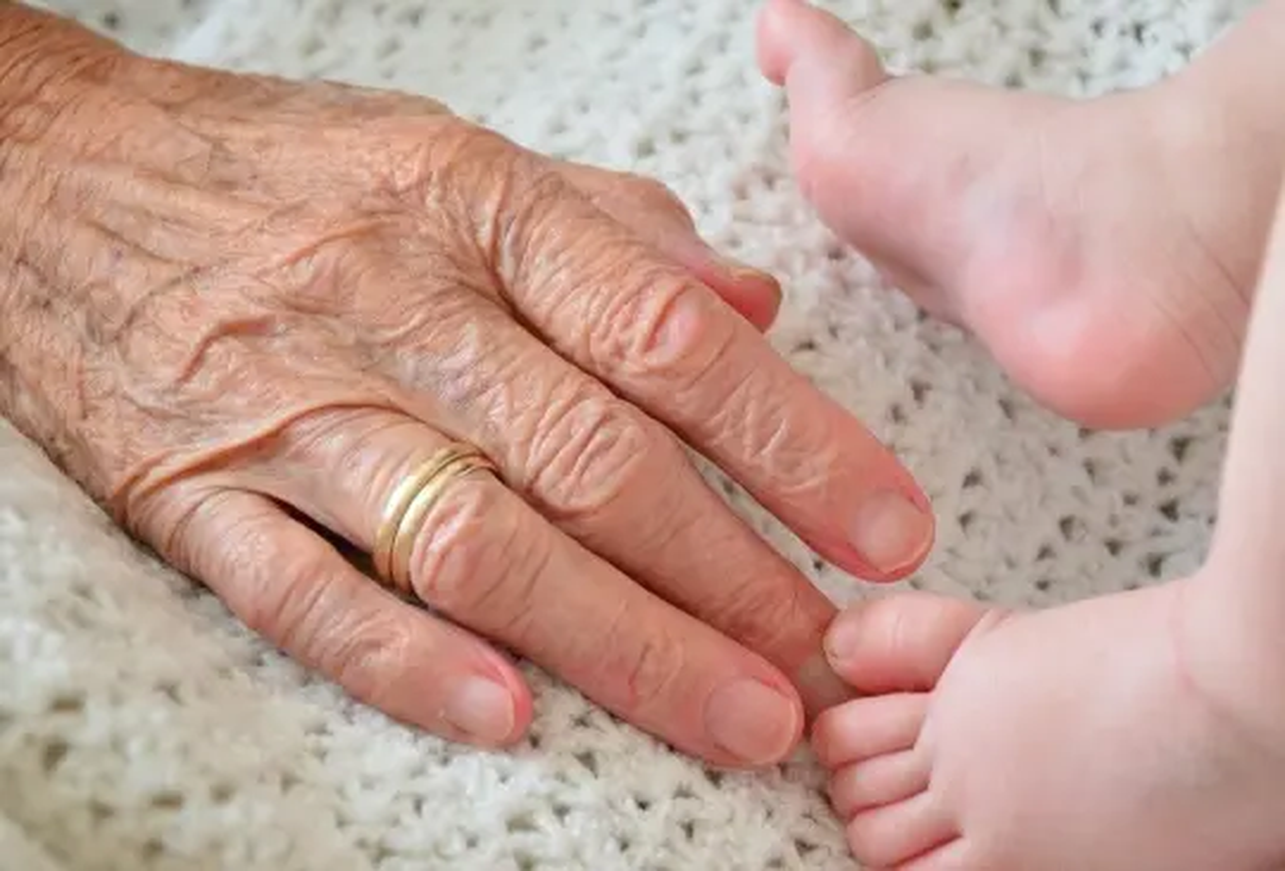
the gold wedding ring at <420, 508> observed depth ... 13.4 inches
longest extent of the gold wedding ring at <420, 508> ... 0.8 inches
